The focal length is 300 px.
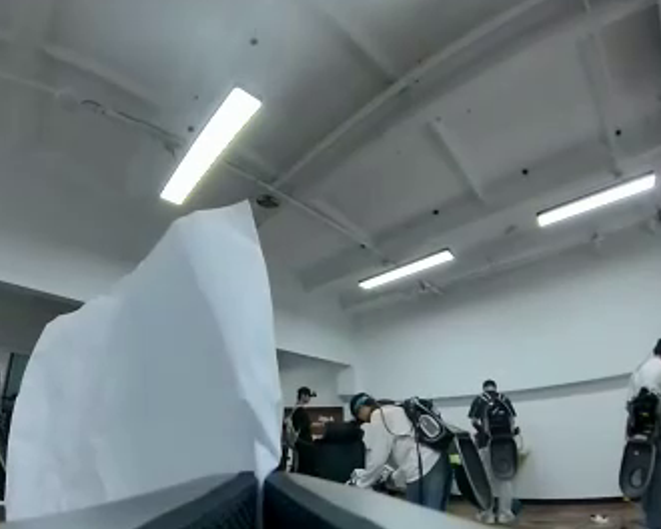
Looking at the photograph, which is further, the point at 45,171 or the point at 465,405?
the point at 465,405

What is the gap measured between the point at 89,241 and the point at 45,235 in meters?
0.469

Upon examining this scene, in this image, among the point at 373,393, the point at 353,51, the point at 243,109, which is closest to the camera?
the point at 243,109

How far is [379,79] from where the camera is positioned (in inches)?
94.14

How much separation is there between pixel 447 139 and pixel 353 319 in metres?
3.528

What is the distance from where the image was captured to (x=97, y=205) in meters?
2.792

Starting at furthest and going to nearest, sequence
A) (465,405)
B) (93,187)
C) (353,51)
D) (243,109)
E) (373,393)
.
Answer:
(373,393) → (465,405) → (93,187) → (353,51) → (243,109)

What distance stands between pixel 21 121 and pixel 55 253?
4.911 ft

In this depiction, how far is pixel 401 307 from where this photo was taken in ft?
16.049

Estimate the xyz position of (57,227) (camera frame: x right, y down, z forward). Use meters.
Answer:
(-2.749, -0.523, 2.365)

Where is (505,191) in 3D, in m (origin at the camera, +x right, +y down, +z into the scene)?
(1.884, -0.821, 3.202)

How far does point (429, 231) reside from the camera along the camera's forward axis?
146.55 inches

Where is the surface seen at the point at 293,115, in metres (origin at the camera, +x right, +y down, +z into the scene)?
(-0.289, -1.344, 2.654)

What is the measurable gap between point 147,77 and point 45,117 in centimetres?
123.8

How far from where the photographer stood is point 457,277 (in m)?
4.219

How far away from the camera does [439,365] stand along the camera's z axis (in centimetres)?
418.2

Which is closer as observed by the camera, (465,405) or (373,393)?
(465,405)

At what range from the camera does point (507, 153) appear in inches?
113.27

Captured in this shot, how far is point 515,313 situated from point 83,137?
5427mm

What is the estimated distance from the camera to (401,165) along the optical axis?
10.125 feet

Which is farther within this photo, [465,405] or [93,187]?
[465,405]

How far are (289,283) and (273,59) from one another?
3.105 metres

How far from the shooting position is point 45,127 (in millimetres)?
2204
